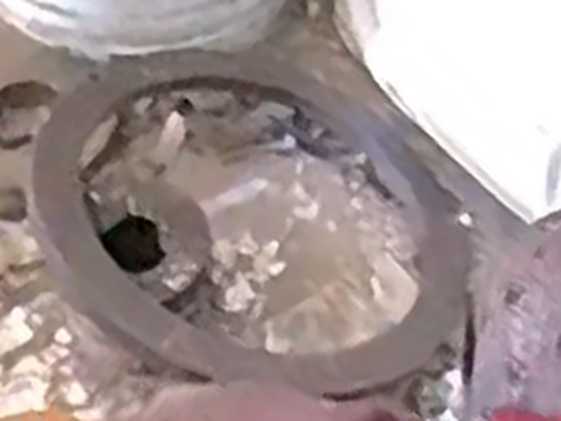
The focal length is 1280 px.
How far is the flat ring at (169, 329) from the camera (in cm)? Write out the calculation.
Edge pixels: (32, 228), (465, 230)
Physical span ≈ 34.1 cm
Span in pixels = sqrt((465 - 32)^2 + (230 - 228)^2) = 433 px
Distance = focal length * physical span / span in pixels = 1280 * 34.1 / 433 = 100.8 cm
